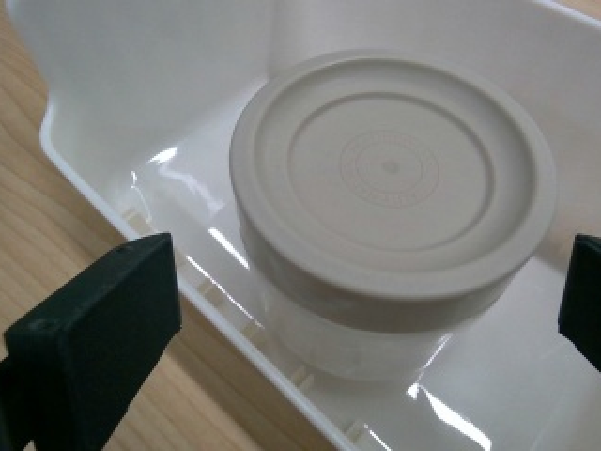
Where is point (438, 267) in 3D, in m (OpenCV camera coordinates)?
(0.029, 0.009, 0.083)

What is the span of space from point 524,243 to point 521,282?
0.11m

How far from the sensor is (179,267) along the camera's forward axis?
0.606ft

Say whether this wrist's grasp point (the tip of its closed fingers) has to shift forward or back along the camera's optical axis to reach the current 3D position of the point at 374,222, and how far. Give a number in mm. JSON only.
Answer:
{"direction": "back", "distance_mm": 21}

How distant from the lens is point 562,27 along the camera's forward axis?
0.13 m

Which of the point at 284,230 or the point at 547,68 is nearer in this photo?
the point at 284,230

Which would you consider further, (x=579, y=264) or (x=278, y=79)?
(x=278, y=79)

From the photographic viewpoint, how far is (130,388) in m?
0.07

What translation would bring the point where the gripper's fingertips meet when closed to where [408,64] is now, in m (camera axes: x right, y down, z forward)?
(0.014, -0.053, 0.005)

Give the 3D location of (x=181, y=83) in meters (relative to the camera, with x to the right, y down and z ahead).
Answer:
(-0.058, -0.070, 0.205)

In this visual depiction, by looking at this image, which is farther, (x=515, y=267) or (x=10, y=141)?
(x=10, y=141)

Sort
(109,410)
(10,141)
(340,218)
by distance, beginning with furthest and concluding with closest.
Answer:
(10,141) > (340,218) > (109,410)

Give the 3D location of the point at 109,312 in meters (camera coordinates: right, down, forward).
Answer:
(-0.031, 0.014, 0.069)

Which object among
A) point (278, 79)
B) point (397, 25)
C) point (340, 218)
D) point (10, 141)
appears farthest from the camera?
point (10, 141)

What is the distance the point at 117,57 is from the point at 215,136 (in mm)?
62

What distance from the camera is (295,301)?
96 millimetres

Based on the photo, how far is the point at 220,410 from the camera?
0.15 meters

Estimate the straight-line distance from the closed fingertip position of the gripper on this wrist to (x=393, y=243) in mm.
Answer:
25

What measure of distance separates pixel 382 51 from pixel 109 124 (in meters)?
0.13

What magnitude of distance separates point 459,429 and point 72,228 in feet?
0.62

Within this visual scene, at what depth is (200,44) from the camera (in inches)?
7.89

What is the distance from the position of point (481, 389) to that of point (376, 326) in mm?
92

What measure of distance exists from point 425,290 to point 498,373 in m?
0.10

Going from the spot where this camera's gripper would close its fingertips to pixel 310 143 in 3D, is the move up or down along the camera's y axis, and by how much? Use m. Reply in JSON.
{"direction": "up", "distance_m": 0.028}

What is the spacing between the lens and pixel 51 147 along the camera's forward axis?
0.15m

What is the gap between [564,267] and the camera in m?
0.17

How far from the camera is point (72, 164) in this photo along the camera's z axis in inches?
6.68
